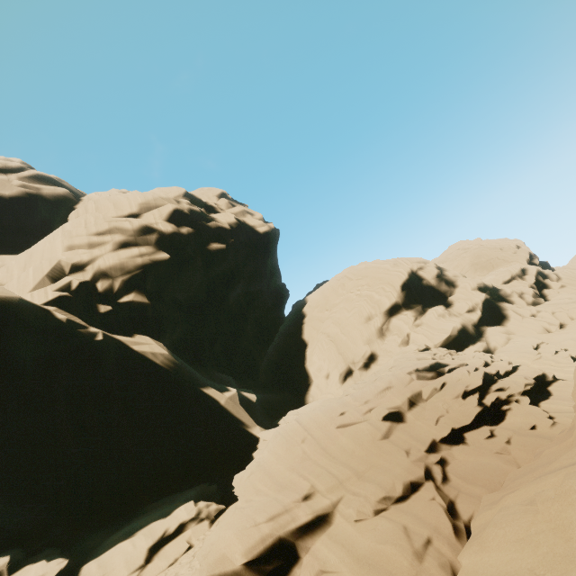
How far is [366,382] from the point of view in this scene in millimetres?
16047

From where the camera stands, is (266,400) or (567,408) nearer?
(567,408)

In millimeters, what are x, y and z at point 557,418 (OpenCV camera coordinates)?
(11268, 5436, 12039)

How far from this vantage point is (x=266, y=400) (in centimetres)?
2159

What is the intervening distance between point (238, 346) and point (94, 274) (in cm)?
1344

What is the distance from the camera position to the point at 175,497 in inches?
513

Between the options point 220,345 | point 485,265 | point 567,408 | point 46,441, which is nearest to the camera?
point 567,408

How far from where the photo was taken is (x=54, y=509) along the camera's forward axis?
1229 centimetres

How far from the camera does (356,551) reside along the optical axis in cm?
785

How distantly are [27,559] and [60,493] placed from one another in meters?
2.83

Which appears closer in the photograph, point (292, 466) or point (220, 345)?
point (292, 466)

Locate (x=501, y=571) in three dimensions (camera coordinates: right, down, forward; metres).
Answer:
(3.21, 4.25, 4.32)

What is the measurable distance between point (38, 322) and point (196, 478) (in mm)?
11605

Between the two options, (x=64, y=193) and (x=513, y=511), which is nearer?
(x=513, y=511)

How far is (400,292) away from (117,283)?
22.0 metres

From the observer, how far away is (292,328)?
27922 mm

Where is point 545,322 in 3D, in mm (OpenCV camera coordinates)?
(22747, 3057, 25406)

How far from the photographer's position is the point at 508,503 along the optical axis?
5641 mm

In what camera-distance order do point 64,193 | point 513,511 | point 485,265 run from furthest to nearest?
point 485,265 > point 64,193 > point 513,511

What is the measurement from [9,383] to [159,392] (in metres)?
6.74

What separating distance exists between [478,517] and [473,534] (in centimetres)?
58

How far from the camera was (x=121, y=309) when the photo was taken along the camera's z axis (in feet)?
65.7

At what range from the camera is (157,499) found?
13430 mm
